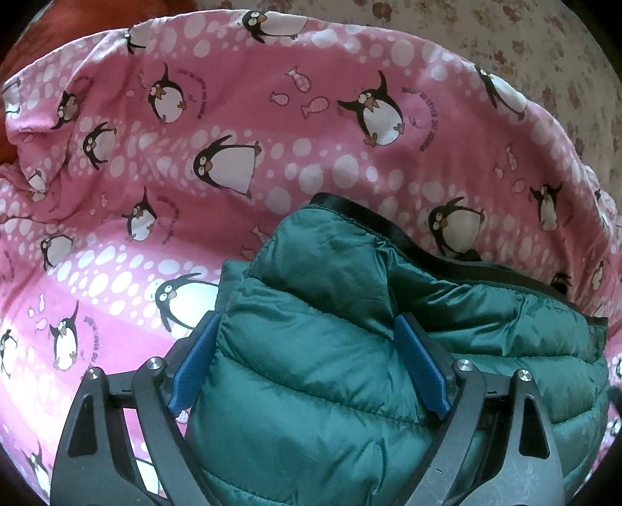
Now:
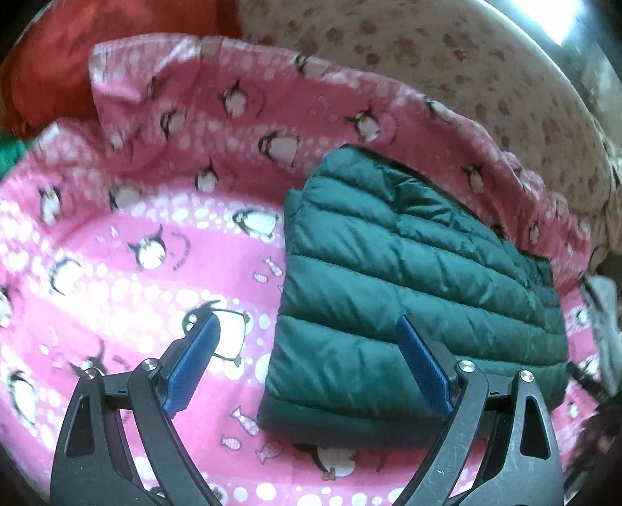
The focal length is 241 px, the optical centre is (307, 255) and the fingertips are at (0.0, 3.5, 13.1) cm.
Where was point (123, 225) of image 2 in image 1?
[49, 295]
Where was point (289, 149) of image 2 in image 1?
[241, 169]
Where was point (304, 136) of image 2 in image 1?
[268, 142]
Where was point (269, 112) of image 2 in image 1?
[210, 110]
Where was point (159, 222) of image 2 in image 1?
[77, 296]
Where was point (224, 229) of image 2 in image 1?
[140, 319]
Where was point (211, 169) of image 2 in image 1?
[146, 205]
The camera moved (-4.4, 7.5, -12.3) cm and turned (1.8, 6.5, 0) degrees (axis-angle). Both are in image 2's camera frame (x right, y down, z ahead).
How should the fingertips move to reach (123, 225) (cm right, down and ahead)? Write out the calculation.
Match in image 1: (49, 295)
Lens distortion: too large to triangulate
Estimated depth ≈ 21.5 cm
Right of the camera ≈ -21.2 cm
Down from the camera ≈ -3.4 cm
From the fingertips = (right, down, depth) − fingertips = (-21.2, -3.4, 21.5) − (0.0, 3.5, 13.1) = (-21.2, -6.9, 8.4) cm
Between the fingers? no
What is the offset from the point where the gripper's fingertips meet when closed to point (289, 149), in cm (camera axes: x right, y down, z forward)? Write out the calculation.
Match in image 1: (241, 169)
Lens distortion: small
With the camera's turn undone = (241, 169) rotated by (-1.8, -6.5, 0) degrees = (211, 174)
Disparity in x = 211 − 289 = -78 px
Pixels from centre = 211 − 307 = -96 px
Depth = (focal length × move right − pixels from centre × move ahead) / disparity = (241 × (-4.4) − (-96) × (-12.3)) / (-78) = (-1060.4 − 1180.8) / (-78) = -2241.2 / (-78) = 28.7 cm
Right of the camera ≈ -2.4 cm
Down from the camera ≈ -13.5 cm
From the fingertips = (right, down, depth) − fingertips = (-2.4, -13.5, 28.7) − (0.0, 3.5, 13.1) = (-2.4, -17.0, 15.6) cm
Between the fingers? no
